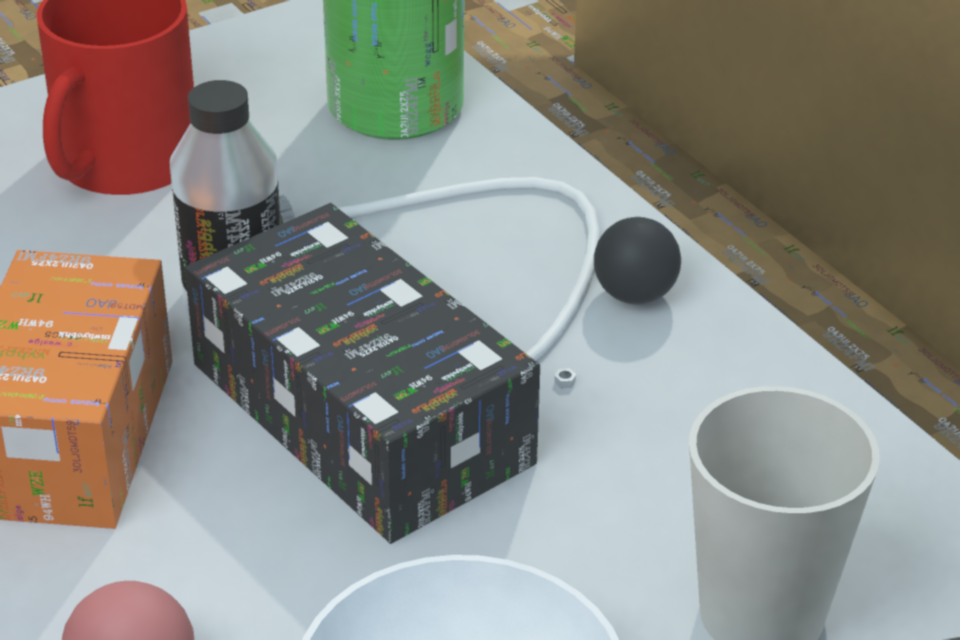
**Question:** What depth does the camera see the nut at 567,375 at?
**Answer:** approx. 107.4 centimetres

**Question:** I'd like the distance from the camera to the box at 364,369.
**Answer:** approx. 97.9 centimetres

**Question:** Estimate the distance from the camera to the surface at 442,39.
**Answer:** approx. 121.1 centimetres

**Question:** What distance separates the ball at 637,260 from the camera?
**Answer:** approx. 109.3 centimetres

